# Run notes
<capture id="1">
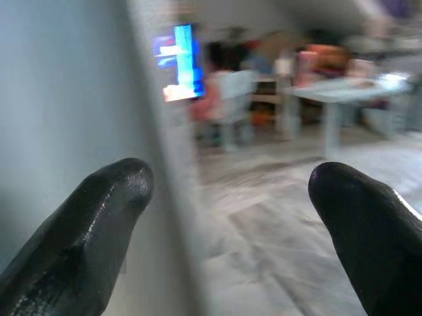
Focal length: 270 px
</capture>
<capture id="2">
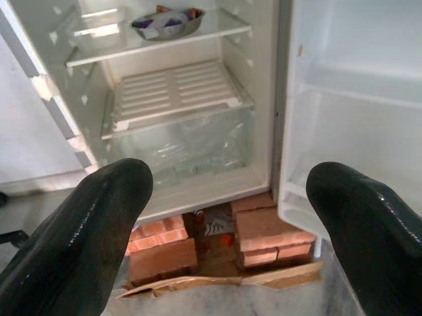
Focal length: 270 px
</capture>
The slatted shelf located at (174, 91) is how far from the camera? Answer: It's roughly 0.682 m from the lens.
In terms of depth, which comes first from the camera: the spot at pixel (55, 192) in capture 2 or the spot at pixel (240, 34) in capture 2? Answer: The spot at pixel (240, 34) in capture 2 is closest.
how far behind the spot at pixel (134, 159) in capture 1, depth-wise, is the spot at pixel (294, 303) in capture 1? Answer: 0.850 m.
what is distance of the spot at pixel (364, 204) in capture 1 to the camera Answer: Its depth is about 0.074 m.
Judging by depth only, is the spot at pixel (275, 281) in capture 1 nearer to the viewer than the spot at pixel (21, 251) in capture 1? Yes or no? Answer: no
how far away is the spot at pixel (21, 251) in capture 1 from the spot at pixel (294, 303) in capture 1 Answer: 1.068 m or so.
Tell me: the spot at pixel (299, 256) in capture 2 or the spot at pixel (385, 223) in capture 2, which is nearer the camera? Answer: Should be the spot at pixel (385, 223) in capture 2.
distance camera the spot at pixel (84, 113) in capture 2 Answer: Roughly 0.536 m from the viewpoint.
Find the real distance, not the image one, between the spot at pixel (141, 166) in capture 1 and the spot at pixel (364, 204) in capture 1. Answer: The distance is about 0.069 m.
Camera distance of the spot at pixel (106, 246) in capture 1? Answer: It's about 0.067 m away.
